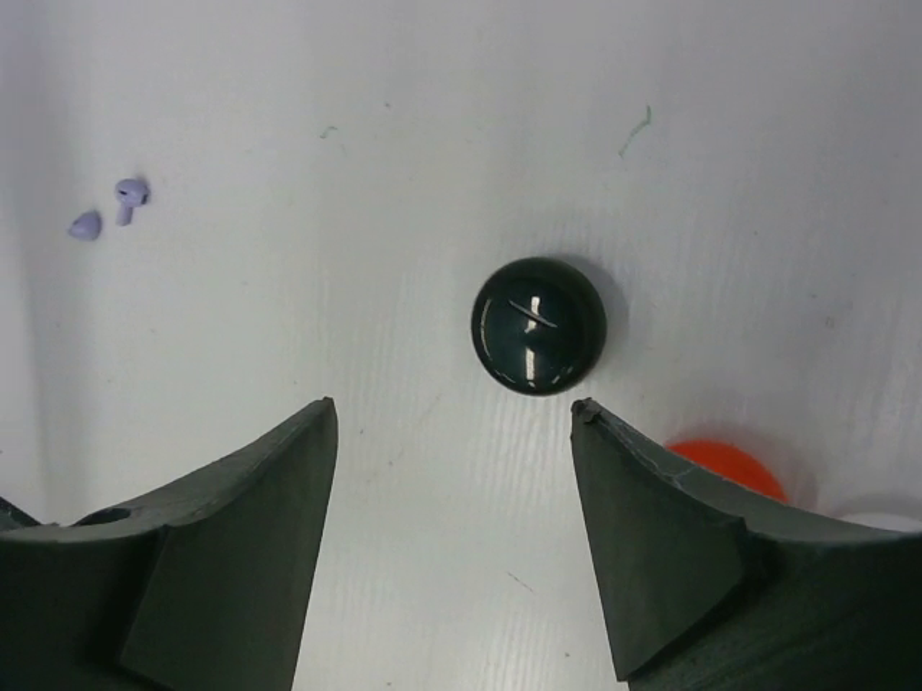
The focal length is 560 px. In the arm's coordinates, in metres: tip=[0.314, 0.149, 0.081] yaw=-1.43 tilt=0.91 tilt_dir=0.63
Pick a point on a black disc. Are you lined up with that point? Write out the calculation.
Black disc: at (536, 326)
Where the gripper would land if lowered straight down: (534, 380)
Offset right in the image ~ 0.001 m
Offset up in the image ~ 0.019 m
Image right, in the arm's axes = (cos(yaw), sin(yaw)) = (cos(-1.43), sin(-1.43)) = (0.140, -0.990)
Image up, in the arm's axes = (-sin(yaw), cos(yaw)) = (0.990, 0.140)
Move = offset right * image right + offset up * image up = 0.001 * (0.140, -0.990) + 0.019 * (0.990, 0.140) = (0.019, 0.002) m
Target = tip + move = (0.314, 0.149) + (0.019, 0.002) = (0.333, 0.151) m
Length of the move = sqrt(0.019**2 + 0.002**2) = 0.019 m
Lined up (within 0.02 m)? 0.019 < 0.02, so yes
